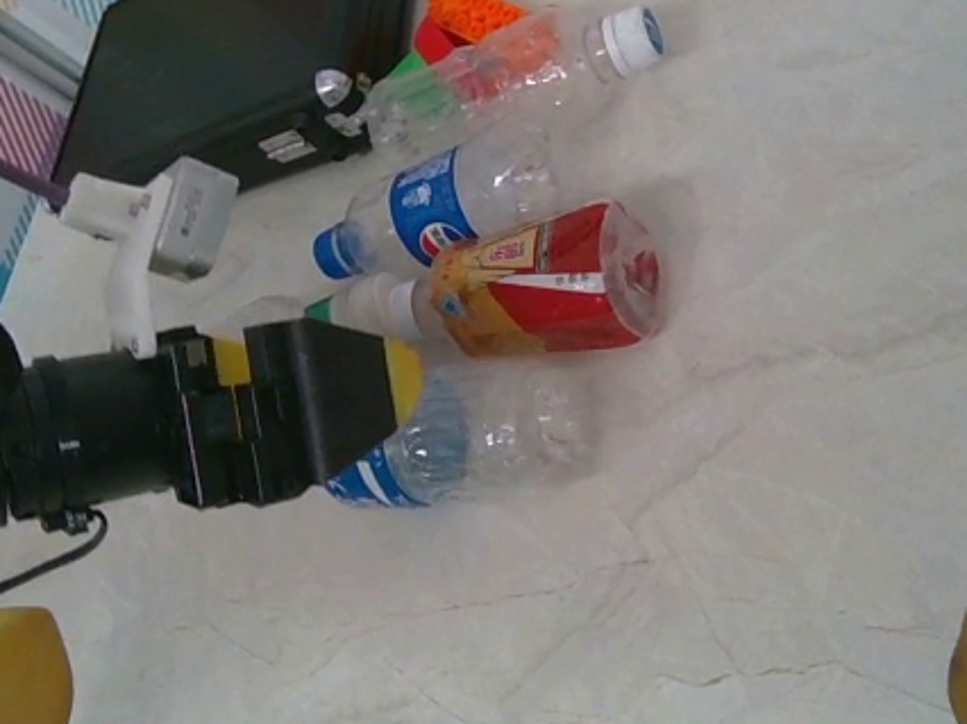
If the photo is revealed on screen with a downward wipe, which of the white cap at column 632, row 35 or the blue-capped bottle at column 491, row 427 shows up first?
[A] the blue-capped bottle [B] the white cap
B

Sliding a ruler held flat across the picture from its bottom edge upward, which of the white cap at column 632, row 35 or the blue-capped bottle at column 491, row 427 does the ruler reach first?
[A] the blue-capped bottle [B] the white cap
A

